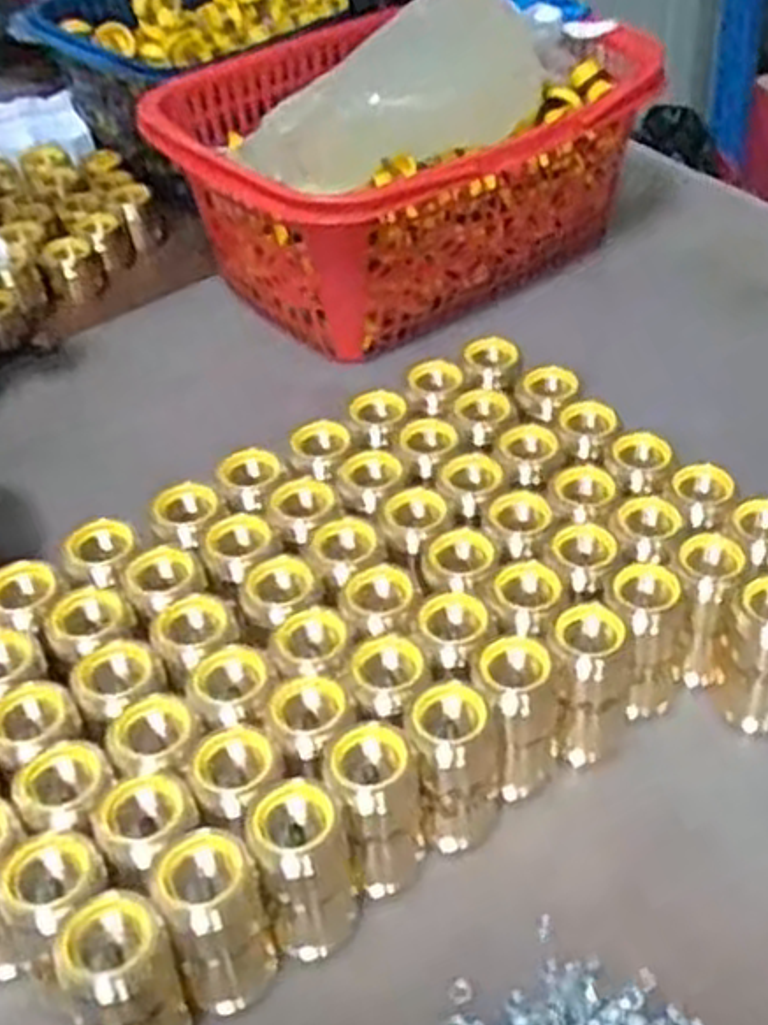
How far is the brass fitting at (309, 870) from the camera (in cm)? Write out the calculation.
Edges: (280, 784), (334, 953)
Physical size ~ 5.9 cm
Size in the image = sqrt((334 - 280)**2 + (953 - 784)**2) = 177 px
Focal length ~ 1210 px
Depth = focal length * physical size / size in the image = 1210 * 5.9 / 177 = 40.3 cm
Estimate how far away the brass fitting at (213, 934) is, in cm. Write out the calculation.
Edges: (184, 837), (252, 1005)
Physical size ~ 5.9 cm
Size in the image = sqrt((252 - 184)**2 + (1005 - 837)**2) = 181 px
Depth = focal length * physical size / size in the image = 1210 * 5.9 / 181 = 39.4 cm
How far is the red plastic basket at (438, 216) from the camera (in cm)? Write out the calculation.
Edges: (140, 101), (657, 101)
Physical size ~ 31.4 cm
Size in the image = 657 - 140 = 517 px
Depth = focal length * physical size / size in the image = 1210 * 31.4 / 517 = 73.5 cm
